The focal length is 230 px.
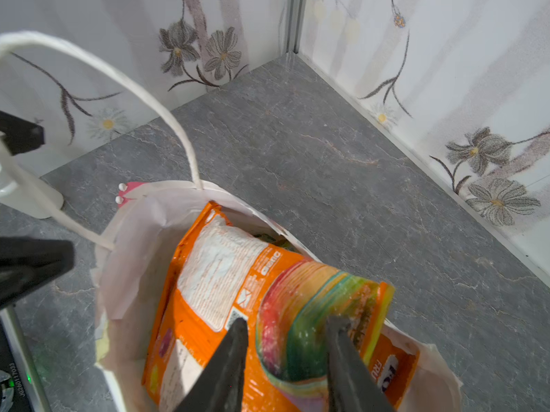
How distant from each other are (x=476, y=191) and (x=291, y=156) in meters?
0.390

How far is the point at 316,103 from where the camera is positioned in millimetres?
545

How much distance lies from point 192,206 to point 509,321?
539 millimetres

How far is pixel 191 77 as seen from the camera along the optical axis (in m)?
0.533

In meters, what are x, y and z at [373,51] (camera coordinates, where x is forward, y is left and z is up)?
(0.483, -0.212, 0.312)

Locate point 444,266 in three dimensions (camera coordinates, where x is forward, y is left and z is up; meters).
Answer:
(0.416, -0.310, -0.103)

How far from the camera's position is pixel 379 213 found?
0.448 meters

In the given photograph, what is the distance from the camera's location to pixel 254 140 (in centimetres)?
49.6

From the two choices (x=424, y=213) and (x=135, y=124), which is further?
(x=135, y=124)

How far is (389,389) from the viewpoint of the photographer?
16.3 centimetres

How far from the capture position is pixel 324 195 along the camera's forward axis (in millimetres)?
456

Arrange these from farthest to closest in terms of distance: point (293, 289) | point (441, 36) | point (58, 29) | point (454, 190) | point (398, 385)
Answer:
point (454, 190), point (441, 36), point (58, 29), point (398, 385), point (293, 289)

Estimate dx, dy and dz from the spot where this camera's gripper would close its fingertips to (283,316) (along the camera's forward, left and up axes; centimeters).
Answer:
(2.5, -0.2, -0.5)

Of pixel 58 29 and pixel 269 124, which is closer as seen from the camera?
pixel 58 29

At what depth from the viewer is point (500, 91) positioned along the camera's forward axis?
14.11 inches

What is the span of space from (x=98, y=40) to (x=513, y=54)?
0.646 meters

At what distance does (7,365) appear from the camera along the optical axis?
332 mm

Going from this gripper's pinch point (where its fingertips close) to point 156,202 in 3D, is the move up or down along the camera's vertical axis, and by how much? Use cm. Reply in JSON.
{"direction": "up", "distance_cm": 5.0}

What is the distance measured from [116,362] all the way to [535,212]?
0.631 meters

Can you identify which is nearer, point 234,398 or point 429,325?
point 234,398

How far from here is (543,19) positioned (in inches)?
11.21

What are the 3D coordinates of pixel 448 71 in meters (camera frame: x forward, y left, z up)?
(0.398, -0.311, 0.227)

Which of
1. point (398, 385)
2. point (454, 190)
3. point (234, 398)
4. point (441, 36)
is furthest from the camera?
point (454, 190)

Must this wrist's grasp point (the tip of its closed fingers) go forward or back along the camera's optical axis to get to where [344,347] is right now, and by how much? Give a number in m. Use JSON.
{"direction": "back", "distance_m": 0.020}

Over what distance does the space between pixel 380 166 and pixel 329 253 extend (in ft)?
0.716

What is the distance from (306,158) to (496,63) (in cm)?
33.5

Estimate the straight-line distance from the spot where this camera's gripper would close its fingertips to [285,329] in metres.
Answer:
0.025
